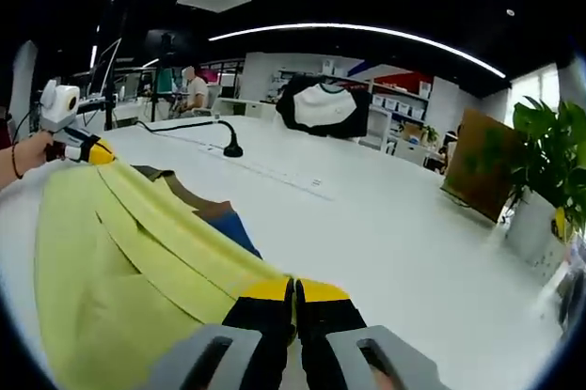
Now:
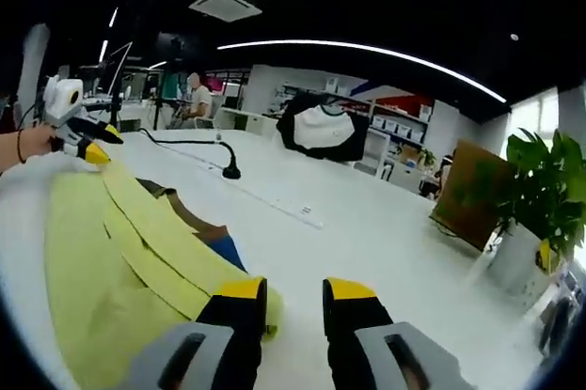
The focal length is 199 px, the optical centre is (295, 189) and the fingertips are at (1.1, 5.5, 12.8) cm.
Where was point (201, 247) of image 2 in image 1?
[204, 228]
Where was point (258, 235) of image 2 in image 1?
[265, 209]
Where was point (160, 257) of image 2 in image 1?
[156, 239]
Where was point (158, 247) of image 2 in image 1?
[154, 229]
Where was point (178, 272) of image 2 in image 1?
[177, 255]
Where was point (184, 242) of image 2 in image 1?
[185, 225]
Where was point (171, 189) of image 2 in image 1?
[169, 171]
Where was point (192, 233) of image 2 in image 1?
[191, 212]
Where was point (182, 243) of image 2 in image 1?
[183, 226]
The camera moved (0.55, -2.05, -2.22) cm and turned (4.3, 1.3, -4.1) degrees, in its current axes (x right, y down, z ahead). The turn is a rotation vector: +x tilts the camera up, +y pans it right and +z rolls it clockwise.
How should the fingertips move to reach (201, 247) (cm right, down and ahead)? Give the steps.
Same point in image 1: (204, 228)
Lens distortion: too large to triangulate
Depth by eye ≈ 17.4 cm
Right of the camera ≈ -9.2 cm
Down from the camera ≈ 5.8 cm
Offset = (right, down, depth) - fingertips = (-9.2, 5.8, 17.4) - (1.1, 5.5, 12.8) = (-10.3, 0.3, 4.6) cm
Between the fingers? no
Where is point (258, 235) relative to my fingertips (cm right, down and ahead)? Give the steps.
Same point in image 1: (265, 209)
Lens distortion: too large to triangulate
Depth by eye ≈ 23.5 cm
Right of the camera ≈ -4.5 cm
Down from the camera ≈ 5.7 cm
Offset = (right, down, depth) - fingertips = (-4.5, 5.7, 23.5) - (1.1, 5.5, 12.8) = (-5.6, 0.2, 10.7) cm
Between the fingers? no
